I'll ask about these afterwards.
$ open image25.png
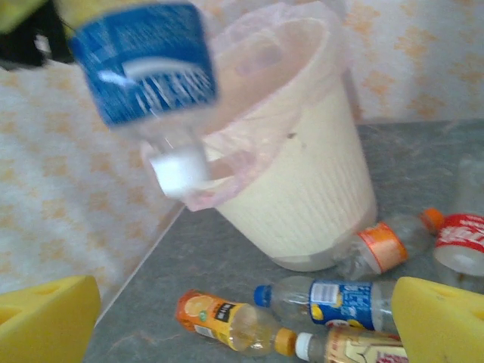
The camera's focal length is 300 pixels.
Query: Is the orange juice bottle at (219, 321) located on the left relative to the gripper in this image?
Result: Yes.
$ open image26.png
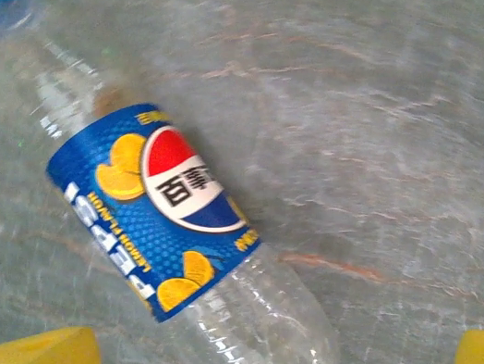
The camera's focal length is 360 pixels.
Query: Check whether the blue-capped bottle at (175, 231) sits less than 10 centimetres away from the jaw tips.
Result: Yes.
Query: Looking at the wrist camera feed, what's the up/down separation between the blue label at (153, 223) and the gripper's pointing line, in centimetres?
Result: Up: 0.6 centimetres.
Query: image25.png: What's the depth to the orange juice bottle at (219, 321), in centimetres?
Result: 42.2 centimetres.
